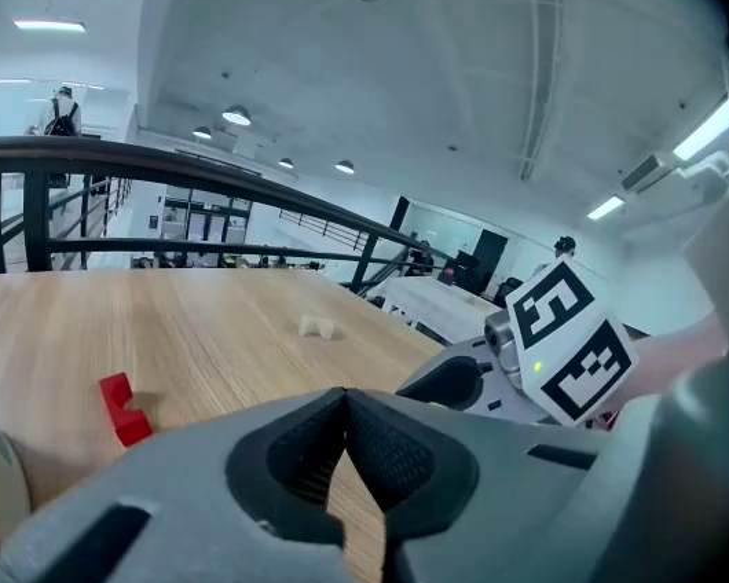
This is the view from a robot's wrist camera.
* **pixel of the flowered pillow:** Not in view
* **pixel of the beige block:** (318, 327)
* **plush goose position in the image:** Plush goose not visible
